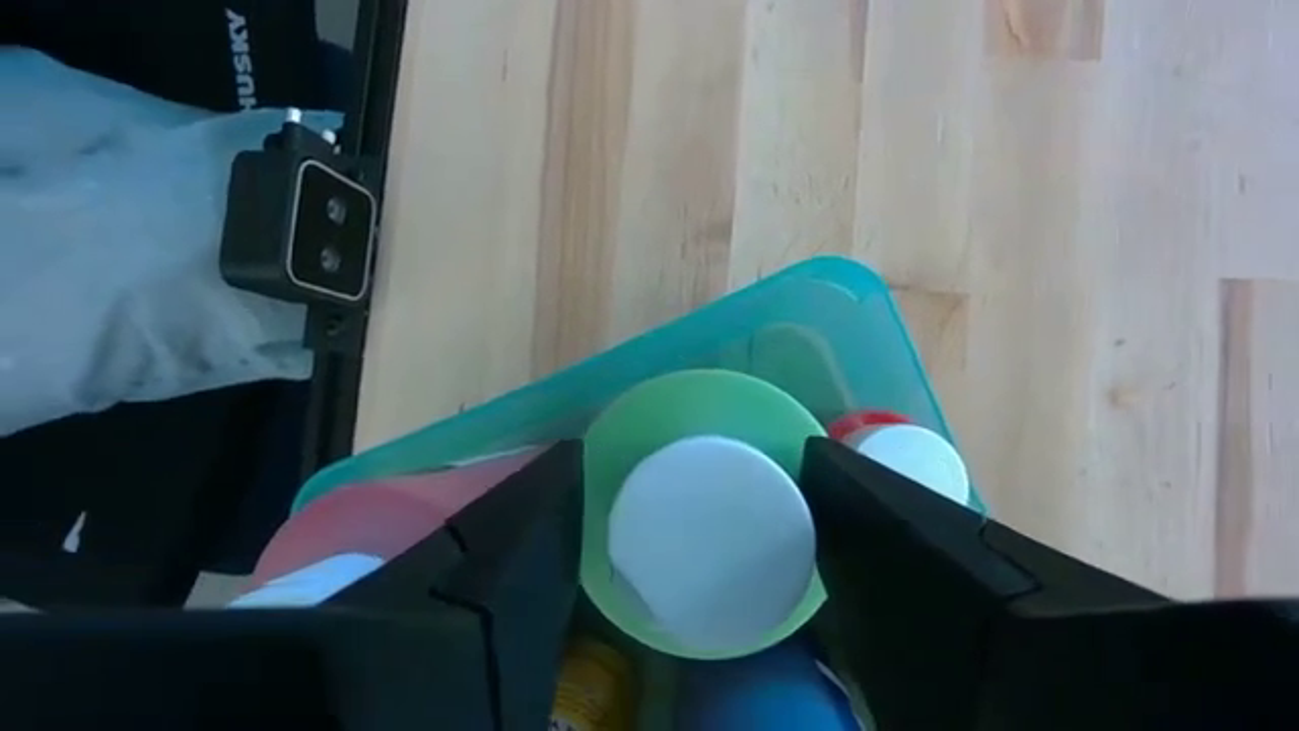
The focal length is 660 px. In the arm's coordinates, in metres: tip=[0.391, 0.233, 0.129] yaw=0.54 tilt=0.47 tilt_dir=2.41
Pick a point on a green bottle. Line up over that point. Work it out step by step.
Green bottle: at (707, 539)
Going straight down, the gripper lands at: (710, 471)
Gap right in the image: about 0.000 m
Gap up in the image: about -0.008 m
Image right, in the arm's axes = (cos(yaw), sin(yaw)) = (cos(0.54), sin(0.54)) = (0.858, 0.514)
Image up, in the arm's axes = (-sin(yaw), cos(yaw)) = (-0.514, 0.858)
Move = gap right * image right + gap up * image up = 0.000 * (0.858, 0.514) + (-0.008) * (-0.514, 0.858) = (0.004, -0.007) m
New position = tip + move = (0.391, 0.233) + (0.004, -0.007) = (0.395, 0.226) m
Length of the move = sqrt(0.004^2 + (-0.007)^2) = 0.008 m
Lined up before the move (within 0.02 m)? 0.008 < 0.02, so yes
